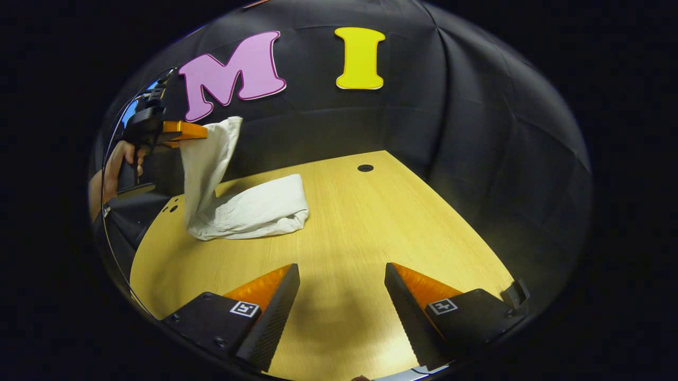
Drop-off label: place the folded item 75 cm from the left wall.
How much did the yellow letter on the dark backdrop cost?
I can't tell what the yellow letter cost from a photo.
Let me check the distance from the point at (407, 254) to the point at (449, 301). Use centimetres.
Roughly 23.6 cm.
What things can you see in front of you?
I can see a wooden table, a whitish cloth, a pink letter M, a yellow letter I, dark fabric behind them, a hand with another gripper, and my own gripper's jaws.
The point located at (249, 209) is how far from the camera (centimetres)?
I'd estimate 39.9 cm.
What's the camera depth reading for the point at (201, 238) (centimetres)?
Approximately 34.0 cm.
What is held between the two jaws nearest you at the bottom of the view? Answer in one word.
Nothing
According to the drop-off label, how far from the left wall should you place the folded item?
The label says to place it 75 cm from the left wall.
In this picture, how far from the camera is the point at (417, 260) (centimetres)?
About 26.7 cm from the camera.
